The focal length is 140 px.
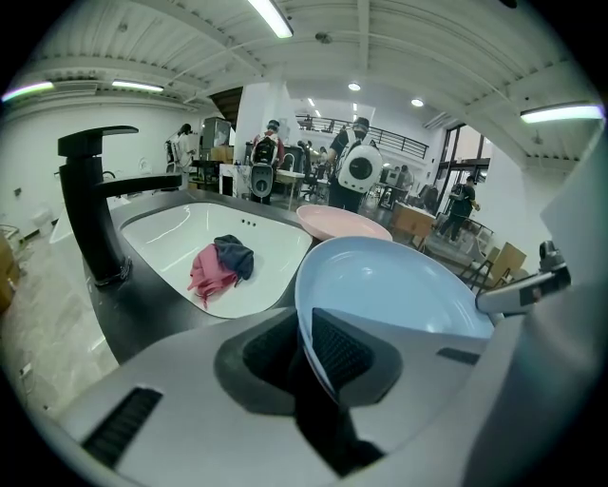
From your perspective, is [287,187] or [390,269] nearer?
[390,269]

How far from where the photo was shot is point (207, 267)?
307 millimetres

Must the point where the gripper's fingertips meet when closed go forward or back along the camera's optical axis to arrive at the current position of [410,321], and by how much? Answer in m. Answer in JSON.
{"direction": "forward", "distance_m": 0.030}

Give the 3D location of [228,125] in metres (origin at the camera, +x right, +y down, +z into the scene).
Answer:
(-2.002, -3.086, 2.985)

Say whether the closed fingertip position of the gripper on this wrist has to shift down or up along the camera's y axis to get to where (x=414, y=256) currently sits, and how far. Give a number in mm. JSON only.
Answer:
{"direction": "up", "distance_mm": 28}

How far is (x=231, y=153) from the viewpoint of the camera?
9.056 ft

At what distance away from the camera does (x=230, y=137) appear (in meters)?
3.227

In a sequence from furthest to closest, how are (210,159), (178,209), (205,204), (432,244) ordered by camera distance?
(210,159) → (432,244) → (205,204) → (178,209)

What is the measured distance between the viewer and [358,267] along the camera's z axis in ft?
0.591

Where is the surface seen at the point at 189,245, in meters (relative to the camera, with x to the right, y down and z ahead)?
(-0.317, 0.018, 0.339)

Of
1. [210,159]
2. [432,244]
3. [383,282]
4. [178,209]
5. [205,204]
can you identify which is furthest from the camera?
[210,159]

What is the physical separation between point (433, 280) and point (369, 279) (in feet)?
0.334

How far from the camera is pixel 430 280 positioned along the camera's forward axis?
160 mm

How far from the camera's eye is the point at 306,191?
10.237ft

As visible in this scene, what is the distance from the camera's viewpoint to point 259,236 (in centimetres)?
40.7

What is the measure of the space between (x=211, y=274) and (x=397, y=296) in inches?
14.40

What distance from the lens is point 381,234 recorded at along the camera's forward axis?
0.355 meters

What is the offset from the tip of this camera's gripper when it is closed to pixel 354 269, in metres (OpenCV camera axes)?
(0.060, -0.014, 0.067)

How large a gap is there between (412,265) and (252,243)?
15.16 inches

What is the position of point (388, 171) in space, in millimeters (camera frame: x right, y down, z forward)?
(2541, -2020, 3661)

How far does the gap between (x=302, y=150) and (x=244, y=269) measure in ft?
10.222

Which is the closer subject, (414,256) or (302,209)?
(414,256)

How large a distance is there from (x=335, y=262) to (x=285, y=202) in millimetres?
2543

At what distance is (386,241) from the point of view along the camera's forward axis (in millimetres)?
192

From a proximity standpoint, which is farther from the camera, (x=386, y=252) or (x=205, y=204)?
(x=205, y=204)

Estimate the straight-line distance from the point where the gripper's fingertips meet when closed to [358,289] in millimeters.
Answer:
81

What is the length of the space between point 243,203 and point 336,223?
0.324 meters
